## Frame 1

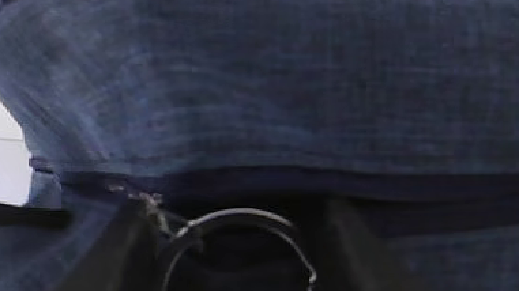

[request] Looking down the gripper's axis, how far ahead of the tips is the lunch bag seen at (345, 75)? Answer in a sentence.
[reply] The forward offset of the lunch bag seen at (345, 75) from the gripper's fingertips along the gripper's pointing direction is 2.1 cm.
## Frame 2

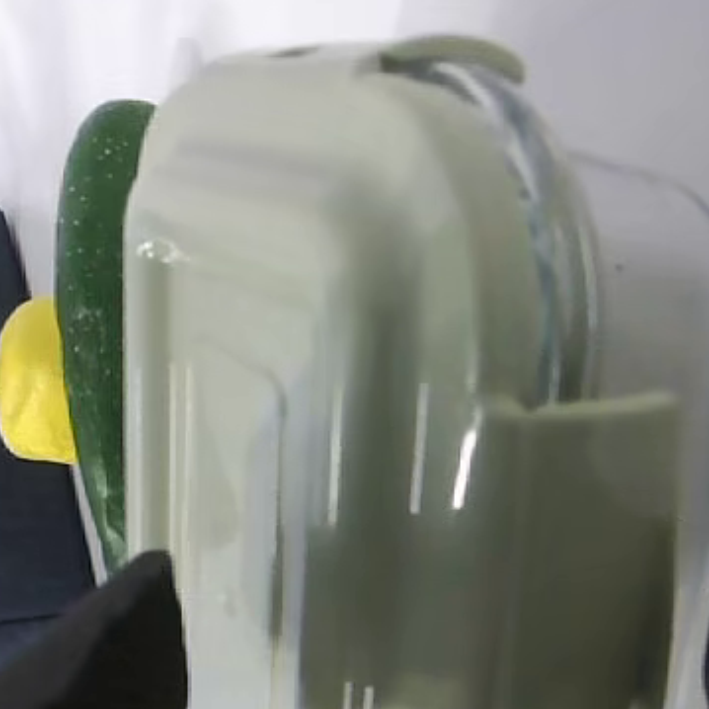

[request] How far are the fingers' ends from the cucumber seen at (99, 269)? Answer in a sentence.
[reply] The gap between the jaw tips and the cucumber seen at (99, 269) is about 17.5 cm.
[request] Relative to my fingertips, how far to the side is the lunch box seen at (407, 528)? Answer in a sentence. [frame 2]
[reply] The lateral offset of the lunch box seen at (407, 528) from the gripper fingertips is 0.3 cm left.
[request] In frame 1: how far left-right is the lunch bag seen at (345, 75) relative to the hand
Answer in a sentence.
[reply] The lateral offset of the lunch bag seen at (345, 75) from the gripper fingertips is 2.3 cm right.
